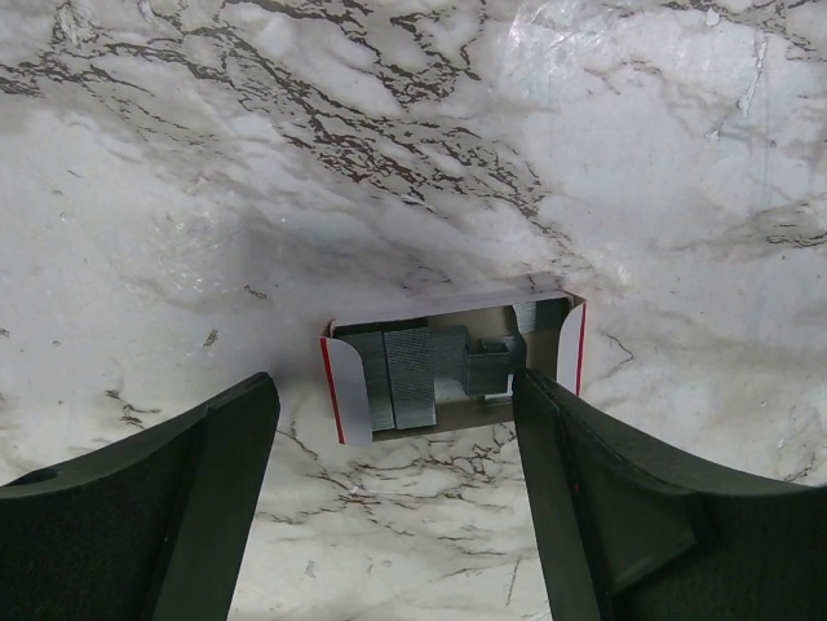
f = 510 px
To line the gripper up with the marble, it needs to move 4 centimeters left.
